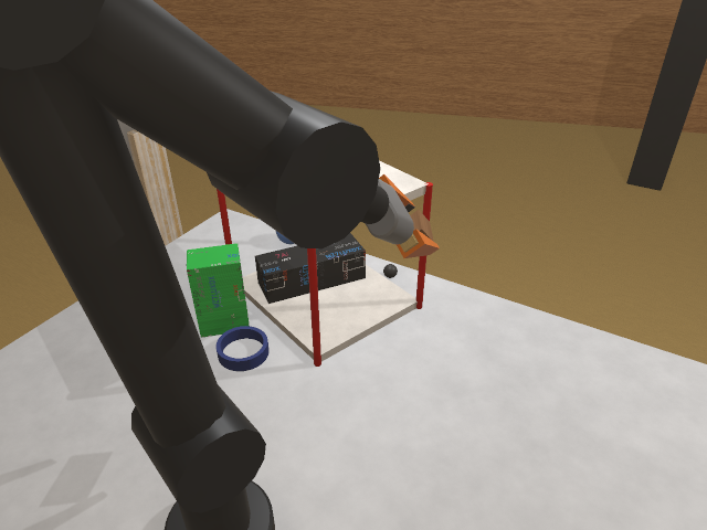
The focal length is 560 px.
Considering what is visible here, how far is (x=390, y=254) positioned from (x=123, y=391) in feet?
6.62

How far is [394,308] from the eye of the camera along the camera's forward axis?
1071 millimetres

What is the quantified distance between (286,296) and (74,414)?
420 mm

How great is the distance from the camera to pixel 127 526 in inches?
28.57

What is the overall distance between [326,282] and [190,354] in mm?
623

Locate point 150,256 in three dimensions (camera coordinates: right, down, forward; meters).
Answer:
(-0.157, -0.006, 0.427)

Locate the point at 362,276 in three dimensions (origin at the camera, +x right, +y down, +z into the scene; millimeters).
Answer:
(19, 24, 1144)

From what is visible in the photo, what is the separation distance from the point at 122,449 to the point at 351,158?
0.63m

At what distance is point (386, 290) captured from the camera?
111.6 centimetres

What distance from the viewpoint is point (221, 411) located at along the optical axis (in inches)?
22.36

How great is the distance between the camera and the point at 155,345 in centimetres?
46.2

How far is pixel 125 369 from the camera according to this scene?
18.77 inches

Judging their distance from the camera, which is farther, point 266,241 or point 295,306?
point 266,241

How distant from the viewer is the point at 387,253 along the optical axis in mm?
2844

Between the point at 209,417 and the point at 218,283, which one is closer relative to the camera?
the point at 209,417

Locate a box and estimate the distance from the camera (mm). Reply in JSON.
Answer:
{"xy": [292, 268], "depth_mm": 1061}

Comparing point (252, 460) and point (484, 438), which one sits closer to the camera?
point (252, 460)

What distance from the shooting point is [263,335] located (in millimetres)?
998
